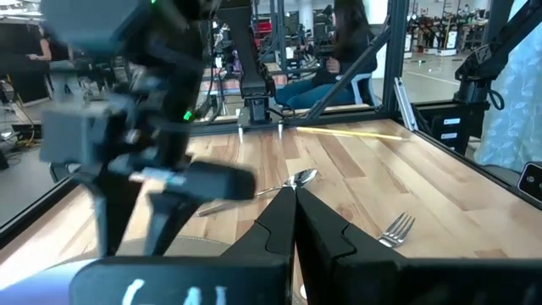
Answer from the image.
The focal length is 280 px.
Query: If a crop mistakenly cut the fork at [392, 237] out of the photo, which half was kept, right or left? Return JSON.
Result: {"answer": "left"}
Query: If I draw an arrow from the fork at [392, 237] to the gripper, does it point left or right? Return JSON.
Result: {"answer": "left"}
